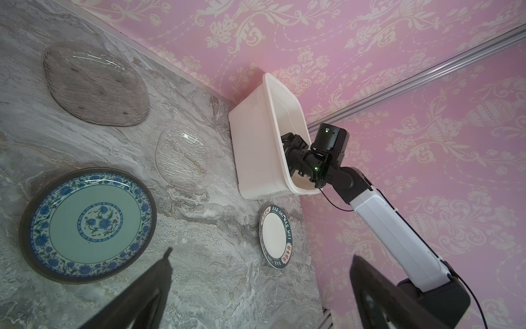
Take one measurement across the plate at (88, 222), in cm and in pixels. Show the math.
True size ≈ 14.7 cm
Edge pixels: (61, 177), (114, 274)
Size in the image = sqrt((114 - 61)^2 + (274 - 177)^2) = 111 px
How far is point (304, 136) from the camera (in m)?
0.650
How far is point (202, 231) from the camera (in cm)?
40.9
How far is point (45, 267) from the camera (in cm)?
22.1
